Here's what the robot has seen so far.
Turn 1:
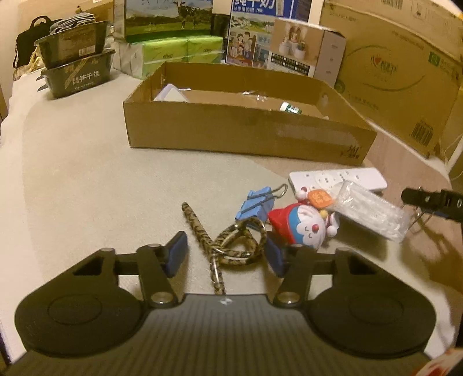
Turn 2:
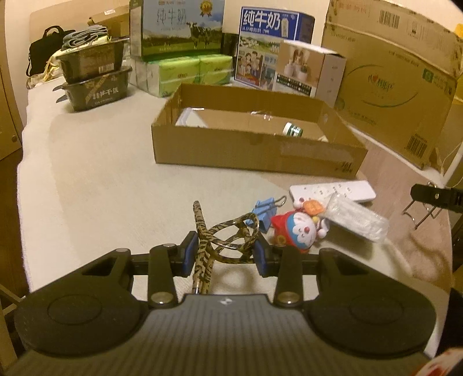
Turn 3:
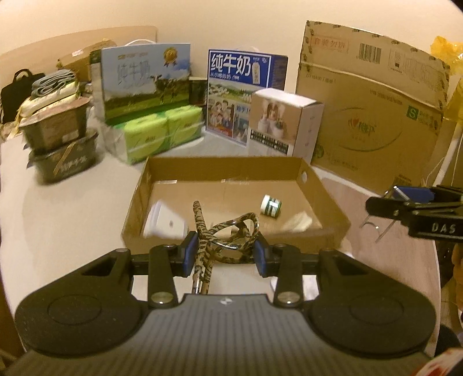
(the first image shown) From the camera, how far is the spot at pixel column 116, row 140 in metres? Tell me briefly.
It's about 0.27 metres away.
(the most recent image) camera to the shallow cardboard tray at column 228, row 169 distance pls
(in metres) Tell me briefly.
Roughly 0.46 metres from the viewpoint.
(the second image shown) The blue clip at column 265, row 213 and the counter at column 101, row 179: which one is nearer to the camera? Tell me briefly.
The blue clip is the nearer one.
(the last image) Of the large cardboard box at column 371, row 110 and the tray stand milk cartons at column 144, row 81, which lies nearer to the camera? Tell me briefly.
The large cardboard box is closer to the camera.
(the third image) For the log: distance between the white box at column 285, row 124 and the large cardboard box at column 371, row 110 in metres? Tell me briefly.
Looks like 0.22 metres.
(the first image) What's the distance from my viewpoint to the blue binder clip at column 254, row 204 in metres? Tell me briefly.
It's roughly 0.19 metres from the lens.
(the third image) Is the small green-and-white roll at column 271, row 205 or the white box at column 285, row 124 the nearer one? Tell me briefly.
That would be the small green-and-white roll.
